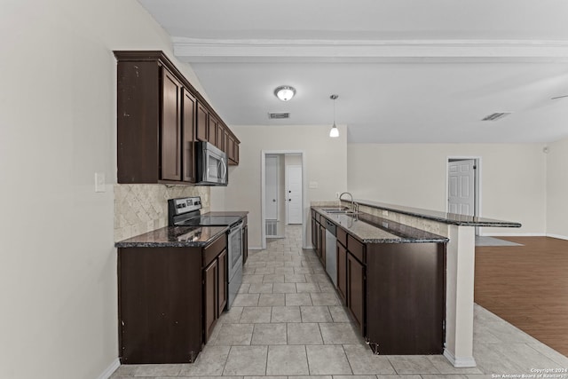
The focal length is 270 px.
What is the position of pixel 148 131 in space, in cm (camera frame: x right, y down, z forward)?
(-96, -41, 191)

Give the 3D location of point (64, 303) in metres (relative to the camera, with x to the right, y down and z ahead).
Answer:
(-1.19, 0.62, 1.47)

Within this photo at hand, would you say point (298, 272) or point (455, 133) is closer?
point (298, 272)

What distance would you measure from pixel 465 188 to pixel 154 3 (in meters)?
7.36

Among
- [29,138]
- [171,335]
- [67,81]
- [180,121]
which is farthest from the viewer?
[180,121]

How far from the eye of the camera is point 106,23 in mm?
1818

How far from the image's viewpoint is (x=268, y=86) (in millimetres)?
3998

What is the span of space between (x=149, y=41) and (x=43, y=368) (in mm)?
2465

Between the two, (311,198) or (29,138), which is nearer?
(29,138)

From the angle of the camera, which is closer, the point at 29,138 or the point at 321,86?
the point at 29,138

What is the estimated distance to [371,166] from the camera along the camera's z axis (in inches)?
266

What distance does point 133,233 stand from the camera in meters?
2.12

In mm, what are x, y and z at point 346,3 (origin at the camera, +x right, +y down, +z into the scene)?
(546, -1617, 2357)

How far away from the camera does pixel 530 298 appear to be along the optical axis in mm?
2967

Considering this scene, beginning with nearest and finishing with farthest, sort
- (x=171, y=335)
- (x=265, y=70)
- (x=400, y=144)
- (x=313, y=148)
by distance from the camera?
(x=171, y=335) < (x=265, y=70) < (x=313, y=148) < (x=400, y=144)

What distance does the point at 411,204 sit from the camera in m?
6.75

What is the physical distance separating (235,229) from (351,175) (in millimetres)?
4412

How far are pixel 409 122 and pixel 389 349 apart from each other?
15.2 ft

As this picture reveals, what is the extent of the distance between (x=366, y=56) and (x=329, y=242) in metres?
2.21

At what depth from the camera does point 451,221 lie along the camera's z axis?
189 centimetres

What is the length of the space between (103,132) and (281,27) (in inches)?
76.7

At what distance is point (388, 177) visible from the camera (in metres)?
6.75

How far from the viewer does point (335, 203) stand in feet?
17.9
